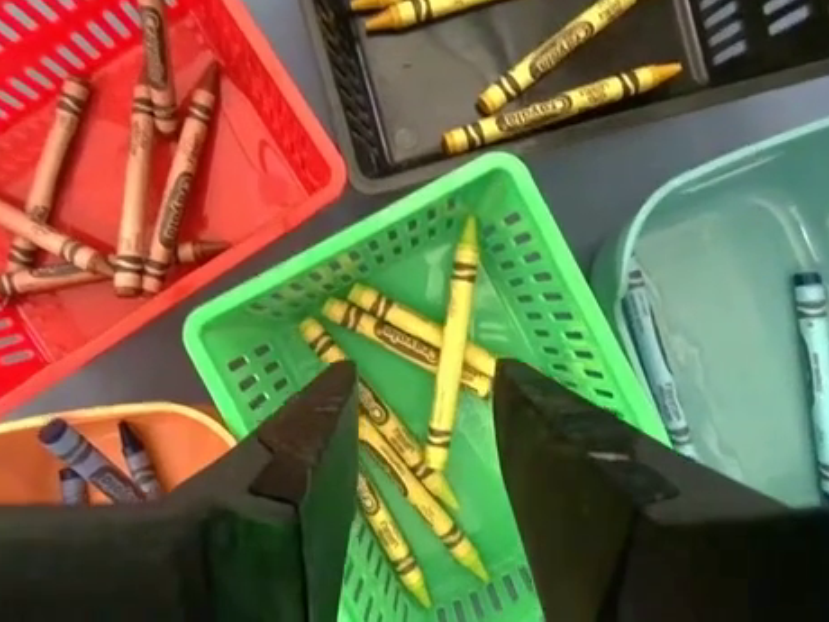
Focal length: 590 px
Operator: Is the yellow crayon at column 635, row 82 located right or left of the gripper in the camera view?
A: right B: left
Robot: A
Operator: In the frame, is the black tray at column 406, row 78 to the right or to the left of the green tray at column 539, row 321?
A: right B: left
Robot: B
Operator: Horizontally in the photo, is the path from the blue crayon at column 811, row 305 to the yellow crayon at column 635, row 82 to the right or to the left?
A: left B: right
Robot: A
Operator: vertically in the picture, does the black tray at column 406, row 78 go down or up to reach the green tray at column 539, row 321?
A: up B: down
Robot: B
